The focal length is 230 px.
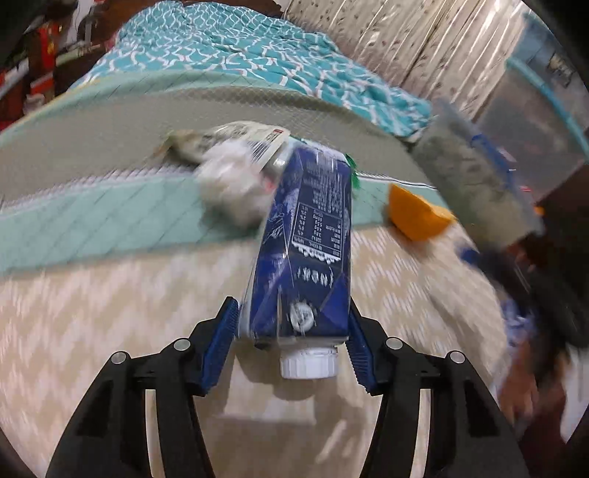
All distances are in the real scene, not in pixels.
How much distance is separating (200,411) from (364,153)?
0.397 metres

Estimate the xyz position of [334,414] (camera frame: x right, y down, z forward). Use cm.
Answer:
(3.2, 11.5, 12.1)

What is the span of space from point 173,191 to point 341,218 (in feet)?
0.465

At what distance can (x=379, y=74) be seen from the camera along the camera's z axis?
3.379 feet

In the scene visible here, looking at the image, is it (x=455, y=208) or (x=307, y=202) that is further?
(x=455, y=208)

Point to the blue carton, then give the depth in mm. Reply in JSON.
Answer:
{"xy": [306, 250], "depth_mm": 104}

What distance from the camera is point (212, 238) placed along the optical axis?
0.533ft

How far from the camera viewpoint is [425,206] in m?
0.207

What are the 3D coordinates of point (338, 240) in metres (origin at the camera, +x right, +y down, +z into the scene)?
(0.025, -0.003, 0.111)

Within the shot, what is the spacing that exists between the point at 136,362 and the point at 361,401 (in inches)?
5.83

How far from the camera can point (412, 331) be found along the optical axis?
0.590ft

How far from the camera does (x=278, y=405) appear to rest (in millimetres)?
116

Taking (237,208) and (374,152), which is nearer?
(237,208)

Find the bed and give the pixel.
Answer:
(92, 313)

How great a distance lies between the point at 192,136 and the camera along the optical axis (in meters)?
0.171

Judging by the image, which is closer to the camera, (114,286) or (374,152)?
(114,286)

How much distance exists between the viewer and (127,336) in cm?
10.4

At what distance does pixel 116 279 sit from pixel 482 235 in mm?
679

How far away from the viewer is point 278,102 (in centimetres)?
34.3
